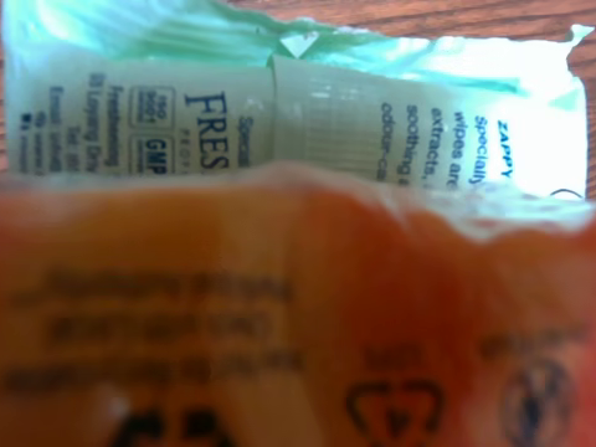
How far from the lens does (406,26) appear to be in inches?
6.14

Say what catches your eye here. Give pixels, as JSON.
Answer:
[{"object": "blurred orange packet", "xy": [307, 335]}]

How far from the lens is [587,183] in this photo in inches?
7.10

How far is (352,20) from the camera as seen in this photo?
0.151 metres

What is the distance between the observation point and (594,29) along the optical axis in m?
0.174

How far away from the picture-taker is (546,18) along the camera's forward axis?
169 millimetres

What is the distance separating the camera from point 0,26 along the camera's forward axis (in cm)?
12.8

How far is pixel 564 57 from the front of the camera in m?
0.172
